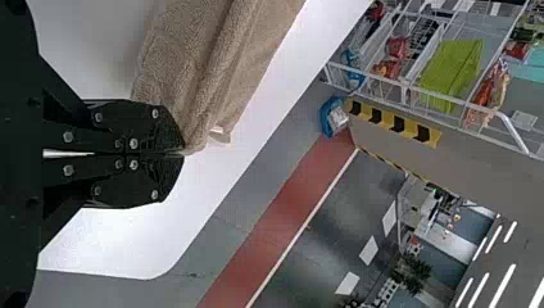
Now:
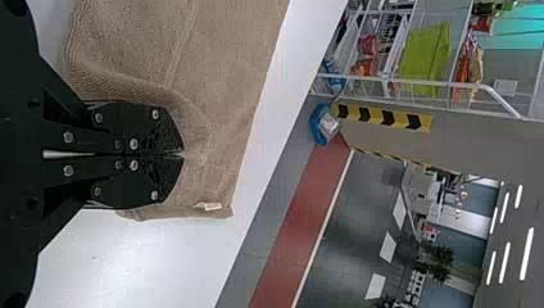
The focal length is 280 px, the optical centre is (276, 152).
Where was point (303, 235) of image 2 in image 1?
[289, 219]
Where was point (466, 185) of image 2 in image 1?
[461, 209]
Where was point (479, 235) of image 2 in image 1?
[461, 259]
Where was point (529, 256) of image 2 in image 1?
[503, 289]
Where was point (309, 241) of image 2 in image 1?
[293, 227]
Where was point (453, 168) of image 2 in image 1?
[453, 190]
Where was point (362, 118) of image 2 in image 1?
[373, 119]
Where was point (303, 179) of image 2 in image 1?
[301, 165]
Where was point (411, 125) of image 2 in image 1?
[419, 136]
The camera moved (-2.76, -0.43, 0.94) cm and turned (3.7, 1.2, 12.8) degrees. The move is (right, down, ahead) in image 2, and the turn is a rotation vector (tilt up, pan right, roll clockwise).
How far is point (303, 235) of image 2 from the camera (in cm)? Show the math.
Match in image 1: (289, 219)
Lens distortion: small
Corrected for the turn = (289, 219) rotated by (-3.7, -1.2, -12.8) degrees = (300, 234)
Disparity in x = 300 - 303 = -3 px, too small to triangulate
Estimated depth ~ 258.3 cm
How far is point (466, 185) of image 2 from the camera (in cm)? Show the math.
Match in image 1: (461, 209)
Lens distortion: small
Corrected for the turn = (461, 209) rotated by (-3.7, -1.2, -12.8) degrees = (465, 185)
Disparity in x = 465 - 466 = -1 px, too small to triangulate
Estimated depth ~ 1077.5 cm
